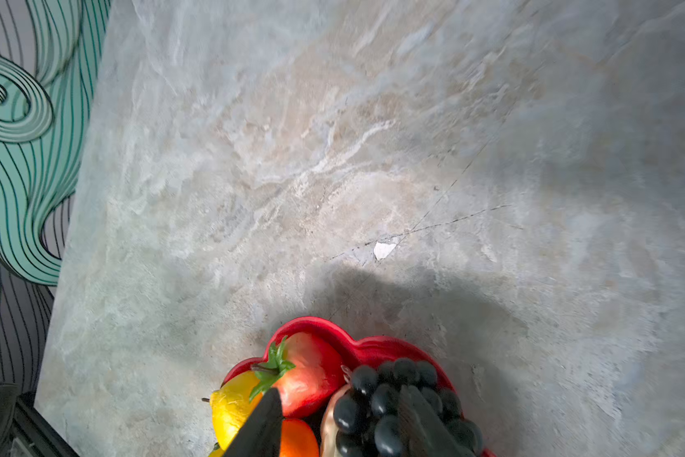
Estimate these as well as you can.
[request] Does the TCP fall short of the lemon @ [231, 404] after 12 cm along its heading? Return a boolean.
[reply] false
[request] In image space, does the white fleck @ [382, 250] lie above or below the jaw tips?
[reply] above
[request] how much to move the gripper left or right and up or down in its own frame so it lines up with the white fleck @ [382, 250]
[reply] right 4.1 cm and down 3.0 cm
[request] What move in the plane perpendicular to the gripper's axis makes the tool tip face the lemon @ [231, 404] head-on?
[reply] left 8.1 cm and down 10.7 cm
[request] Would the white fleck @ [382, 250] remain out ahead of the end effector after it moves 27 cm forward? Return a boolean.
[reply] false
